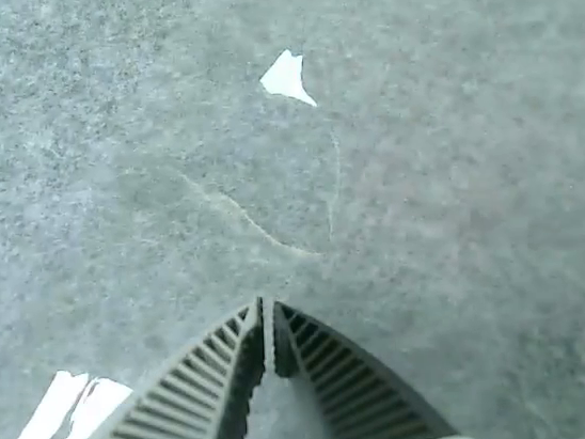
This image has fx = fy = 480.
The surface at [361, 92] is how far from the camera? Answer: It's 162 mm away.
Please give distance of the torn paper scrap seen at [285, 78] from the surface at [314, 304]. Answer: Roughly 76 mm.
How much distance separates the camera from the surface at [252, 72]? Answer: It's 166 mm away.
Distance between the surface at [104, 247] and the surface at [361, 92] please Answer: Straight line: 97 mm.
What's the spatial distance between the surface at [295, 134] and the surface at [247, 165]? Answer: About 19 mm apart.
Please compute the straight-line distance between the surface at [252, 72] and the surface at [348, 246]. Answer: Roughly 68 mm in a straight line.
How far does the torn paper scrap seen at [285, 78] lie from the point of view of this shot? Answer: Approximately 164 mm.
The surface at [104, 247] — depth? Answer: 152 mm from the camera.
